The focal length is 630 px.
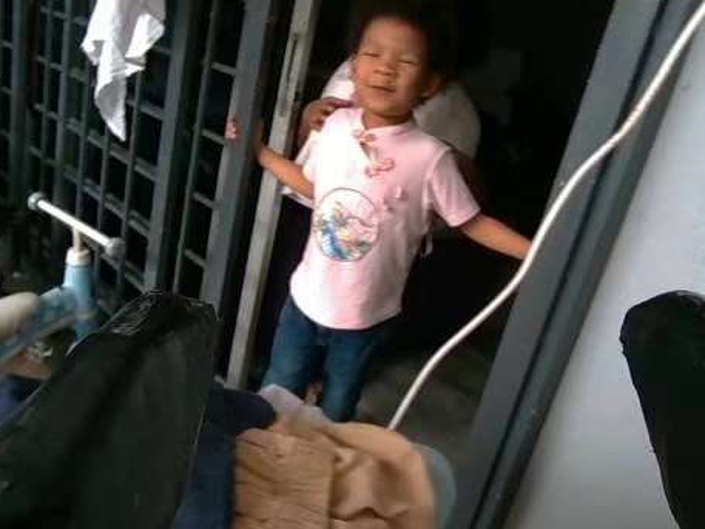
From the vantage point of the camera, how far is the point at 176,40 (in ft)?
3.82

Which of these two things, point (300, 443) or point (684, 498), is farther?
point (300, 443)

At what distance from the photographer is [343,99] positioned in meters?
1.13

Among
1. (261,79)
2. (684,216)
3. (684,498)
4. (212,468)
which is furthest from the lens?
(261,79)

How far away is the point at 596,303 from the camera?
77.5cm

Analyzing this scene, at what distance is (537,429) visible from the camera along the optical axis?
0.81m

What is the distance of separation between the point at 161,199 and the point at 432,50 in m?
0.60

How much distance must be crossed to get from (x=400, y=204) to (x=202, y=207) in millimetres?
456

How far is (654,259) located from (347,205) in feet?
1.55

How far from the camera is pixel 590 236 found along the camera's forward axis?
0.72m

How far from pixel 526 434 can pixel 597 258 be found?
0.25 metres

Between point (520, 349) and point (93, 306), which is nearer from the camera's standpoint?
point (520, 349)

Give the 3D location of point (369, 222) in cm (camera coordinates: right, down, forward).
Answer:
(2.8, -6.7, 101.8)

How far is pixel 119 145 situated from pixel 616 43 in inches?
40.44

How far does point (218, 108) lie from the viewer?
1.20 metres

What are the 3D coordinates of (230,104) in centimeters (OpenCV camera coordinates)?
(-22.3, -29.3, 116.6)

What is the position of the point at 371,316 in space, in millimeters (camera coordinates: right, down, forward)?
(33, 93, 1111)

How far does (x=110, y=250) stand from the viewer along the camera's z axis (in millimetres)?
1178

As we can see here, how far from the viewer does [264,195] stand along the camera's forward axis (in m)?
1.24

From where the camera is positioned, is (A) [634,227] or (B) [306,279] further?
(B) [306,279]

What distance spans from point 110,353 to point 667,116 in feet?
2.48

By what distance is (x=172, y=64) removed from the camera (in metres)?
1.18

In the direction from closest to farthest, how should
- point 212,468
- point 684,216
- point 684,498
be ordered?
point 684,498, point 212,468, point 684,216
